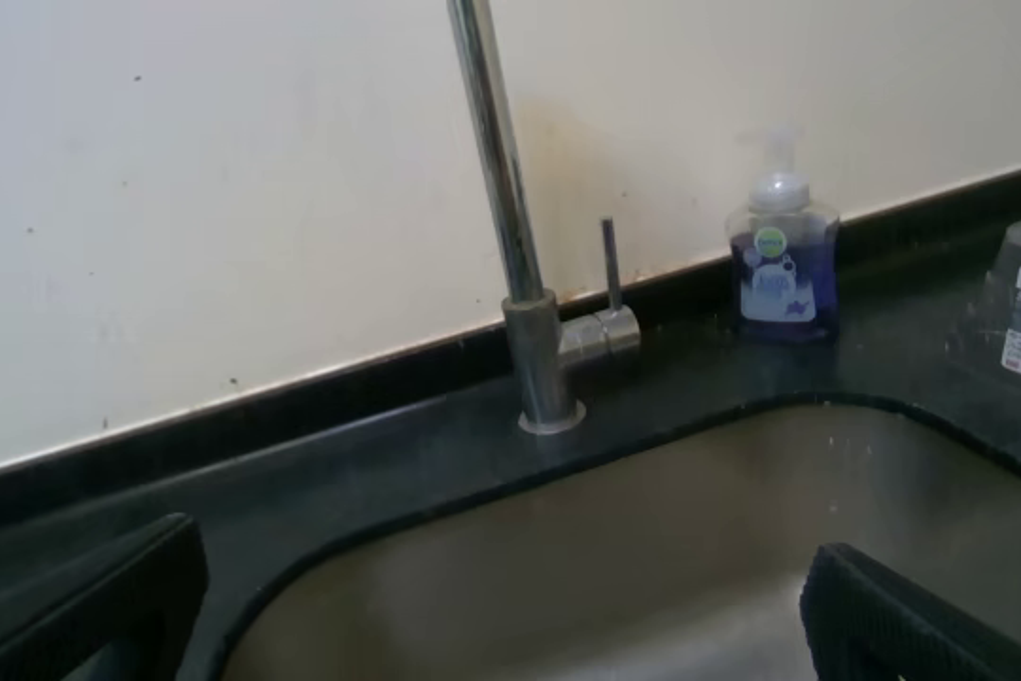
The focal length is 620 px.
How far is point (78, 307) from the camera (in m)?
0.439
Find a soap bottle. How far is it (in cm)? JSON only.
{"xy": [781, 227], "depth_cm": 49.0}
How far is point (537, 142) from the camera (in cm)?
49.3
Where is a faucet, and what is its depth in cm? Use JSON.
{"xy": [554, 347], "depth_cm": 43.0}
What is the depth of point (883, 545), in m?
0.428
